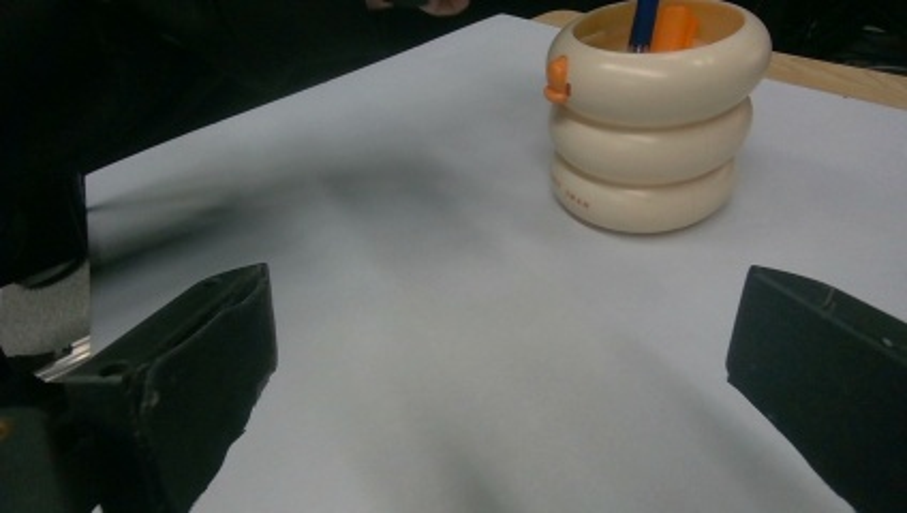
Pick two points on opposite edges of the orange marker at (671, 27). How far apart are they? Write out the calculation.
Real size ≈ 2.3 cm
Edge pixels: (655, 27), (696, 27)
Size in the image = 696 - 655 = 41 px
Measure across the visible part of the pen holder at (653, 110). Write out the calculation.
Real size ≈ 9.4 cm
Edge pixels: (550, 116), (749, 116)
Size in the image = 749 - 550 = 199 px
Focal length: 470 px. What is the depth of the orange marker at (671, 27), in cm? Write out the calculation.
Distance from the camera = focal length · real size / size in the image = 470 · 2.3 / 41 = 26.4 cm
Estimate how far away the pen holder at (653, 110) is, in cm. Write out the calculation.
Distance from the camera = focal length · real size / size in the image = 470 · 9.4 / 199 = 22.2 cm
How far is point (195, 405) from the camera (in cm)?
6.6
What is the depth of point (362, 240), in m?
0.299
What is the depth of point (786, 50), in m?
1.451
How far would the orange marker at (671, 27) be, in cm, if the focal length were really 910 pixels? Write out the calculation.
Distance from the camera = focal length · real size / size in the image = 910 · 2.3 / 41 = 51.0 cm
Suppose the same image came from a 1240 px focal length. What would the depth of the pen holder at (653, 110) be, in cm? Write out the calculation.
Distance from the camera = focal length · real size / size in the image = 1240 · 9.4 / 199 = 58.6 cm
